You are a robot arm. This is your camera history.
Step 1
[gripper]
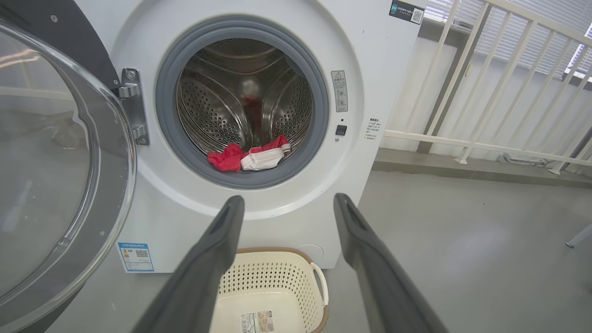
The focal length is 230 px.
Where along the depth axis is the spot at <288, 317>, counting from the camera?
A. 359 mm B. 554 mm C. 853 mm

B

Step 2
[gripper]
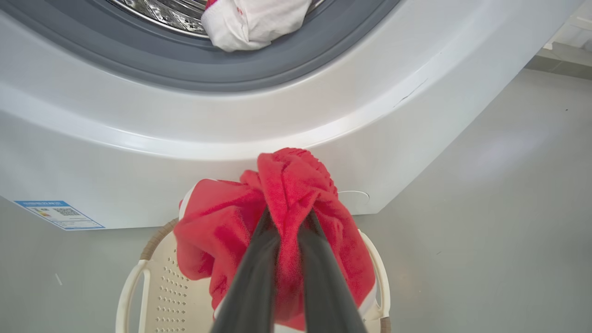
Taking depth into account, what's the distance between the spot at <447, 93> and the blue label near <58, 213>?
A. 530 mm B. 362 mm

A

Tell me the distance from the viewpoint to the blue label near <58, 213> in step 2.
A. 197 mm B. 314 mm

B

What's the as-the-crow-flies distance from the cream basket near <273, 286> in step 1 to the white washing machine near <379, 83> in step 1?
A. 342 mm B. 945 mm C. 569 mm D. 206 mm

C

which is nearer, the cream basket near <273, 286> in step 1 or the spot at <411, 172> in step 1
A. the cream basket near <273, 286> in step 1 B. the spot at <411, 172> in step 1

A

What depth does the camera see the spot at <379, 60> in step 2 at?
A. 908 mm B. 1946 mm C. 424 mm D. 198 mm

D

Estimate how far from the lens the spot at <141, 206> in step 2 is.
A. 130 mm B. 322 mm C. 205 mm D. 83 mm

B

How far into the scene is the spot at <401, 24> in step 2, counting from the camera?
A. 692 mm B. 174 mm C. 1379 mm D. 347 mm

B

